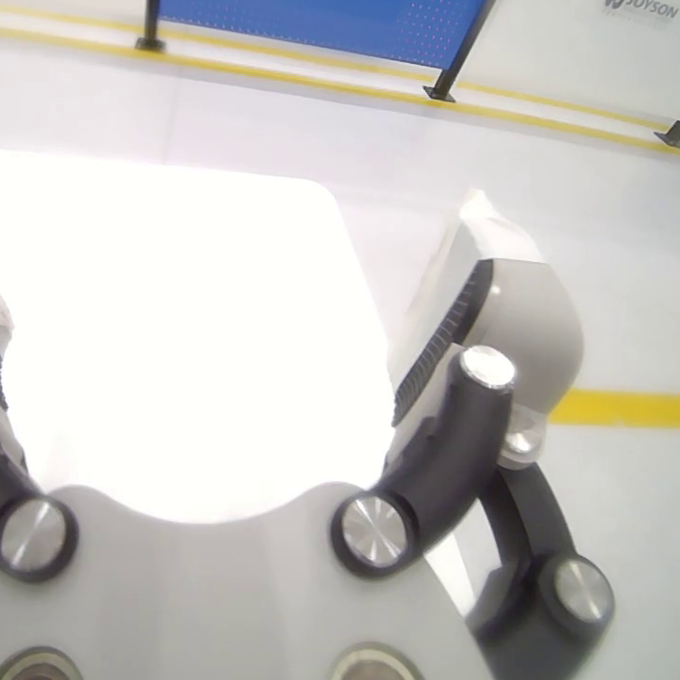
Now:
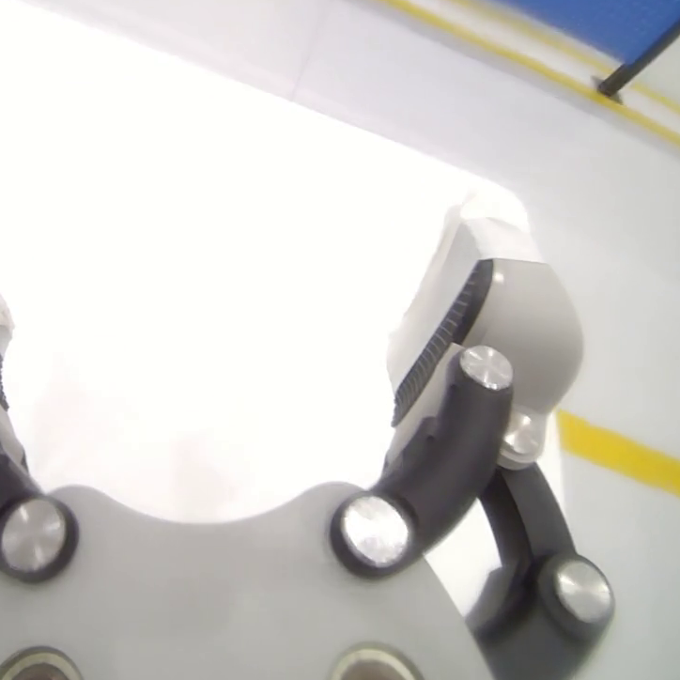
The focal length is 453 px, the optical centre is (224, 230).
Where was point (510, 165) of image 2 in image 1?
[379, 178]
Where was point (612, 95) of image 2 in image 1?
[444, 97]
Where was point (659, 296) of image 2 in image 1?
[546, 250]
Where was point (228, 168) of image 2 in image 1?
[18, 228]
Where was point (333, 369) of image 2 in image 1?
[144, 389]
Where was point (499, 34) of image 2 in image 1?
[336, 73]
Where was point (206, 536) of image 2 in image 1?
on the gripper
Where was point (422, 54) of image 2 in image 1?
[273, 105]
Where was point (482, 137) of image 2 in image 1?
[347, 161]
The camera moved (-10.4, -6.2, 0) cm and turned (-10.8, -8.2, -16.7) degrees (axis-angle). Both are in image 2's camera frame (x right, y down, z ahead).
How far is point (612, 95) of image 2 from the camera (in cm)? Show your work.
Match in image 1: (444, 97)
Lens distortion: too large to triangulate
Depth by eye: about 191.4 cm
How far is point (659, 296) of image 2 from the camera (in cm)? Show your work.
Match in image 1: (546, 250)
Lens distortion: too large to triangulate
Depth by eye: about 139.0 cm
